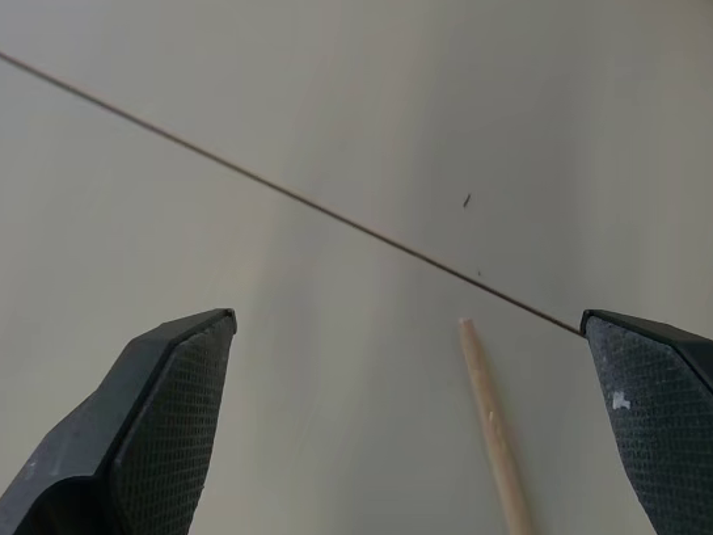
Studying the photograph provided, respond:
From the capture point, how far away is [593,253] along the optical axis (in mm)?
162

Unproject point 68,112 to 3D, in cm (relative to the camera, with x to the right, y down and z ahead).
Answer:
(-7.7, -4.2, 14.1)

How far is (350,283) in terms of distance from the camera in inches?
5.75

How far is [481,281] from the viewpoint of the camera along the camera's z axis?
15.4 centimetres

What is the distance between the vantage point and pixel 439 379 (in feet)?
0.474

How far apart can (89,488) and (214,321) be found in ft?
0.133

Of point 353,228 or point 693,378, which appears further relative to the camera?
point 353,228

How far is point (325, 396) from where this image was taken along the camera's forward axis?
0.446 ft

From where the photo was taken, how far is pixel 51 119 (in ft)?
0.458

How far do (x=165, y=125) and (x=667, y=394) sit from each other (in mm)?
135

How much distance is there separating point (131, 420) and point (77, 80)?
11.7 centimetres

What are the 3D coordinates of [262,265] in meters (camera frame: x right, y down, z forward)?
(-0.025, 0.000, 0.142)

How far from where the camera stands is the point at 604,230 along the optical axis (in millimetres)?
165

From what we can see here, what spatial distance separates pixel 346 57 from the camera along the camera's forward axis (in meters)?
0.160

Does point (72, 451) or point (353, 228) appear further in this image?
point (353, 228)

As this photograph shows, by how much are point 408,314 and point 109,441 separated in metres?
0.098

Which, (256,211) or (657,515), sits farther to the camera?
(256,211)

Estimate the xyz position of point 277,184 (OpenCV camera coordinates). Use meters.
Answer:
(-0.022, -0.024, 0.148)

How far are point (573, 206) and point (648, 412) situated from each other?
9.8cm

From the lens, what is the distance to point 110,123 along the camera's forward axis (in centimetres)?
14.2
